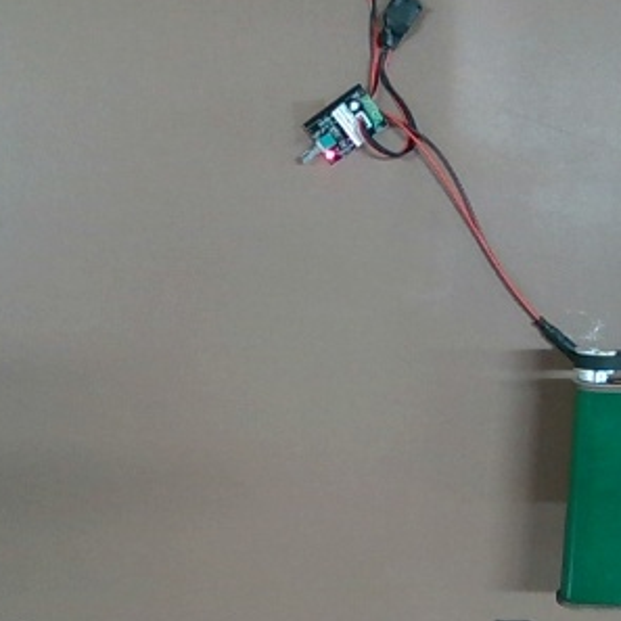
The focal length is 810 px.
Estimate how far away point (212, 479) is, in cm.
61.2
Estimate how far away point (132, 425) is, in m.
0.606
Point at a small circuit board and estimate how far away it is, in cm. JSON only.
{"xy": [352, 118], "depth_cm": 56.9}
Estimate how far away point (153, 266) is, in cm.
59.1
